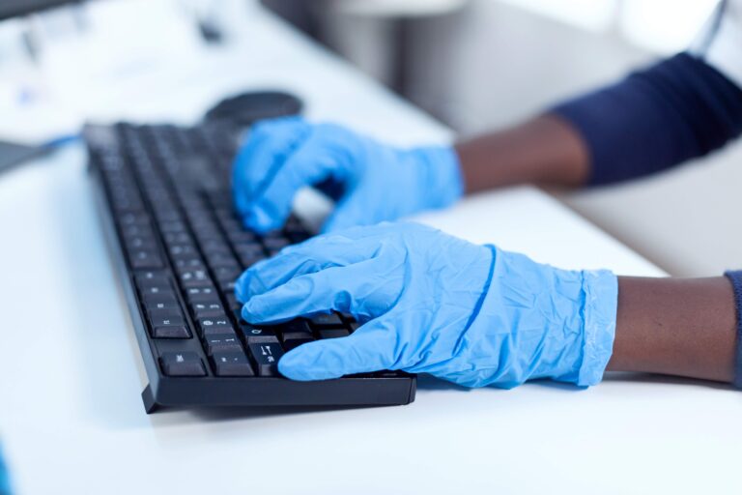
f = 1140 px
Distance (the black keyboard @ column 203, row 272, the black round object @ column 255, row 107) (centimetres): 30.9
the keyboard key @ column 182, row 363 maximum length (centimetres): 2.2
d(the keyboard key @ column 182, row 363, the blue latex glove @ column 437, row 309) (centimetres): 13.6
